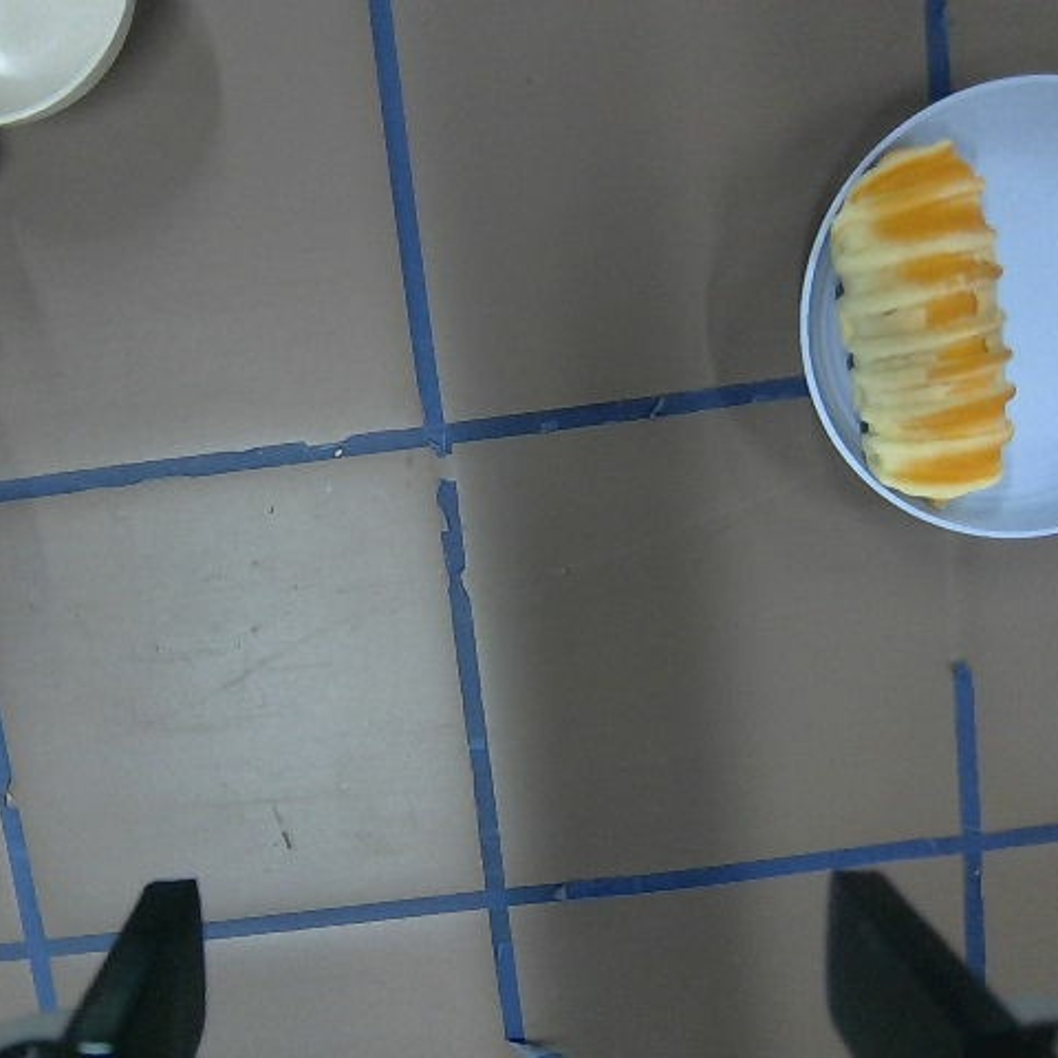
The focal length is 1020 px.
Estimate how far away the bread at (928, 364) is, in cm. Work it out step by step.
Physical size ≈ 14.9 cm
Edge pixels: (901, 149), (945, 499)
Size in pixels = sqrt((945 - 901)^2 + (499 - 149)^2) = 353 px
Distance from the camera = focal length * physical size / size in pixels = 1020 * 14.9 / 353 = 43.1 cm
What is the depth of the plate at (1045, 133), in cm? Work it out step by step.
Physical size ≈ 19.0 cm
Edge pixels: (963, 91), (963, 532)
Size in pixels = 532 - 91 = 441 px
Distance from the camera = focal length * physical size / size in pixels = 1020 * 19.0 / 441 = 43.9 cm
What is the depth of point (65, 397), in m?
0.488
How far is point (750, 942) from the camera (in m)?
0.527
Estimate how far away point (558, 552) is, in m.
0.496
